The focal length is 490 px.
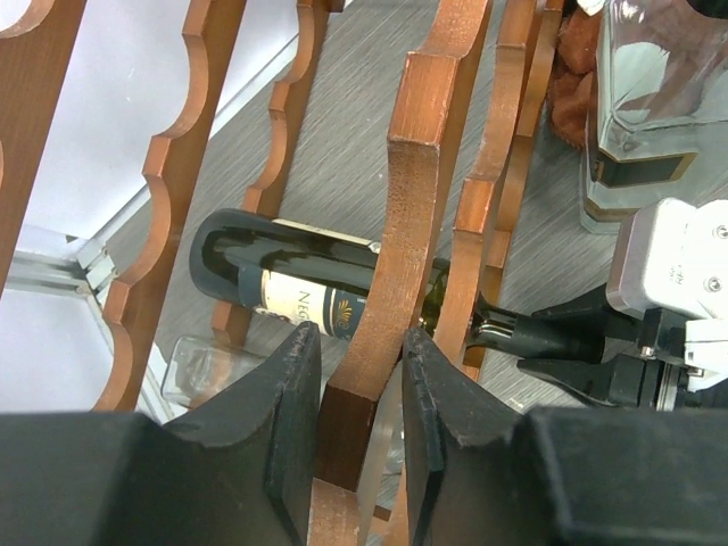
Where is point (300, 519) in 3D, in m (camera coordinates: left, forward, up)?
(0.013, 0.103, -0.052)

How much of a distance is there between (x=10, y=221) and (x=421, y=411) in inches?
9.15

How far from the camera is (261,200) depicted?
0.416m

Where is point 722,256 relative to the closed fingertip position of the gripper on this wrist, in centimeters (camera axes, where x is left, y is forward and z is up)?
(-12.6, 1.9, 2.5)

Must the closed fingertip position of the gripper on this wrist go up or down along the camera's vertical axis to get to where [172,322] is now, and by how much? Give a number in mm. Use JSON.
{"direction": "down", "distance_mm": 29}

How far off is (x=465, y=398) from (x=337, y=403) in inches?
2.06

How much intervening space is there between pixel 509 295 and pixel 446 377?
289 mm

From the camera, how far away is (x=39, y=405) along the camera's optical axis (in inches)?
17.80

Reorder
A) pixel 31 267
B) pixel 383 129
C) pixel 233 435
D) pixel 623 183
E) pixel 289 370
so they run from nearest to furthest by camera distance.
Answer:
pixel 233 435 → pixel 289 370 → pixel 623 183 → pixel 383 129 → pixel 31 267

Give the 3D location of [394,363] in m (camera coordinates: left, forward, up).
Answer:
(-0.008, 0.136, -0.025)

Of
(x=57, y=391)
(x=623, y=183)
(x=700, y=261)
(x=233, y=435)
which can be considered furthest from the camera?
(x=57, y=391)

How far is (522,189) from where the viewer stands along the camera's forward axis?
362 mm

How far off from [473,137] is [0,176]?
1.041ft

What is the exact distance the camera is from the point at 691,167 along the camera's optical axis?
0.701 feet

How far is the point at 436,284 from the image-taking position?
0.293 metres

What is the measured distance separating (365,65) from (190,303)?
0.275 m

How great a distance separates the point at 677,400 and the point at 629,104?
0.414 feet

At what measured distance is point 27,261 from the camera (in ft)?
1.665

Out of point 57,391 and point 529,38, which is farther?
point 57,391

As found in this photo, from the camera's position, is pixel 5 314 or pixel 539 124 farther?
pixel 5 314

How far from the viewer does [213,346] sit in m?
0.380

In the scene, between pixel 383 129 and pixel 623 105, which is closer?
pixel 623 105

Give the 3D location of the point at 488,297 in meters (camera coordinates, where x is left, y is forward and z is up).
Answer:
(-0.088, 0.347, -0.017)

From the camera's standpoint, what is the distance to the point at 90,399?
0.494m

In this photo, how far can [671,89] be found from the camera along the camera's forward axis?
17.4cm

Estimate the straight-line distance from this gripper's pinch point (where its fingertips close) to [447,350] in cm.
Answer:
10.8

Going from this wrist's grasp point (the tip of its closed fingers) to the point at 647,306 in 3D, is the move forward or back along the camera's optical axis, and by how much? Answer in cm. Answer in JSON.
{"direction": "forward", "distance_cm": 2.4}
